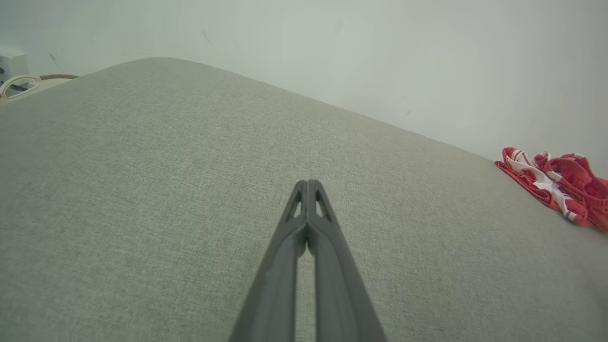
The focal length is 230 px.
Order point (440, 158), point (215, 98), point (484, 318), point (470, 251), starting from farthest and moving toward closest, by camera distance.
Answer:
point (440, 158), point (215, 98), point (470, 251), point (484, 318)

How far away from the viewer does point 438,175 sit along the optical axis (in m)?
0.320

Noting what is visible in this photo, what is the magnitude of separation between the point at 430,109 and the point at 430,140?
0.204 m

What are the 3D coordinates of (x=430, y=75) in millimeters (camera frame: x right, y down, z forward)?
(323, -220, 563)

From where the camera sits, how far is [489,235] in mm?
252

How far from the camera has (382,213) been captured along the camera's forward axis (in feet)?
0.751

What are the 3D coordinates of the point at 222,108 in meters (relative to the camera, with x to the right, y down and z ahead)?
(-0.101, -0.072, 0.298)

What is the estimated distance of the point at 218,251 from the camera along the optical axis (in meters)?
0.163

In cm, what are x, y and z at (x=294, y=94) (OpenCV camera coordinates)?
(-1.1, -12.6, 42.3)

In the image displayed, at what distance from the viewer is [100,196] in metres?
0.168

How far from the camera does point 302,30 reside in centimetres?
53.0

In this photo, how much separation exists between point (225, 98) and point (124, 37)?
47.2cm

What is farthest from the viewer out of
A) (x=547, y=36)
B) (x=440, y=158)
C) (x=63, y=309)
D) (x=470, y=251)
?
(x=547, y=36)

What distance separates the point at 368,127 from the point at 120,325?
381 millimetres

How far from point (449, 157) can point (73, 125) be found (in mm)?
509

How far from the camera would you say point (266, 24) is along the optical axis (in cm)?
53.1

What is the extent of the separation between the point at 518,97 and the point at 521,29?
0.168 m

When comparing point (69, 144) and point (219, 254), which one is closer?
point (219, 254)

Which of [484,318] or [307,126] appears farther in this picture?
[307,126]

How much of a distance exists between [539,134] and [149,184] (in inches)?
36.07

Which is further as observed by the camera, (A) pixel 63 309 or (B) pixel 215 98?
(B) pixel 215 98

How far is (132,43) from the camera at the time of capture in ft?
1.875

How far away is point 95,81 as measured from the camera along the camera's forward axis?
29.3cm
